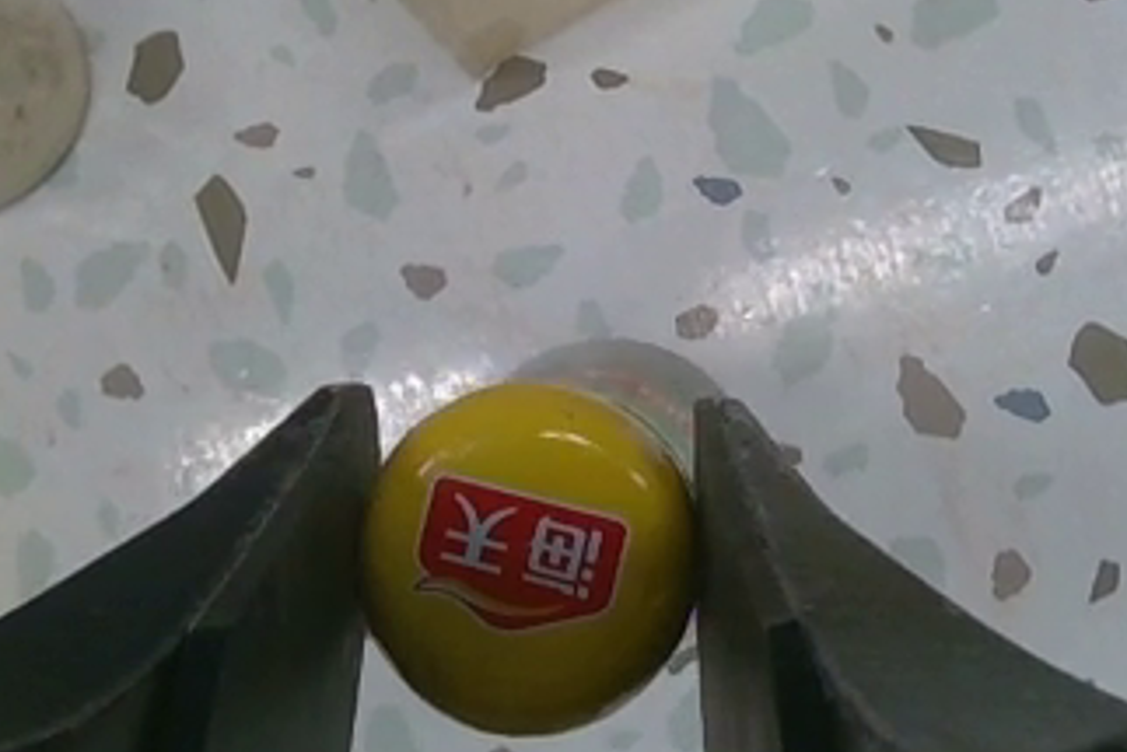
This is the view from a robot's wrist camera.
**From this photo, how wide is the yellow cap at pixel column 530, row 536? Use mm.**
29

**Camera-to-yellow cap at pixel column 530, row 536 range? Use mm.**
119

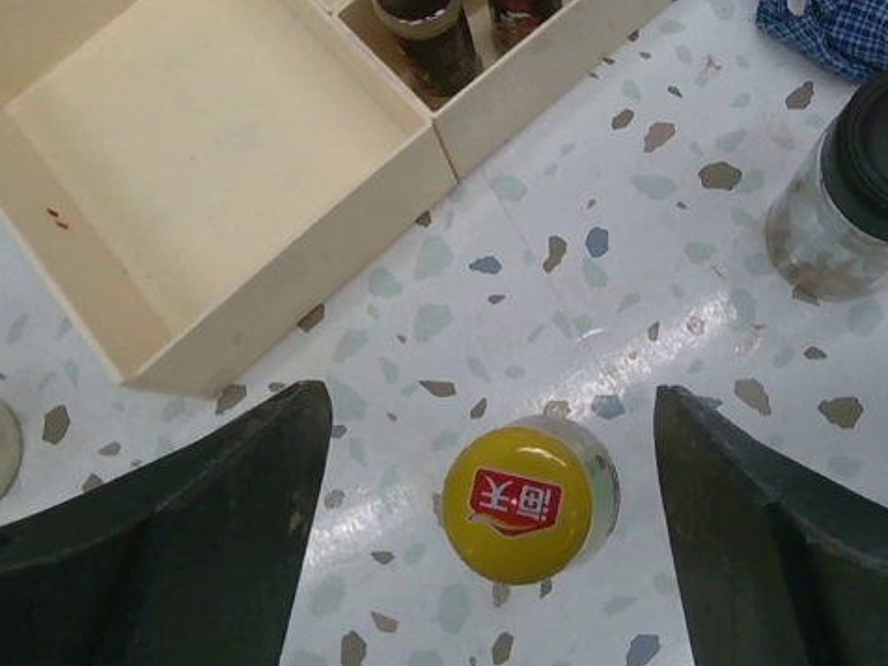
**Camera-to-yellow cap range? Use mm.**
154

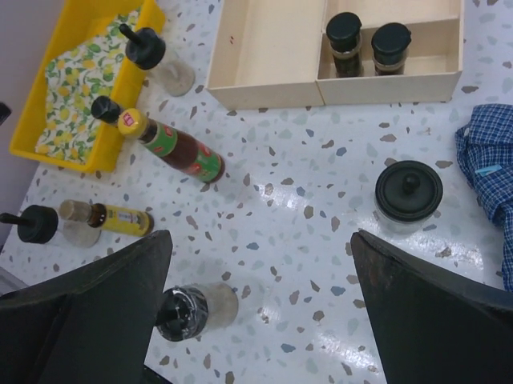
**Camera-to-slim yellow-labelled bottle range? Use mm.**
454

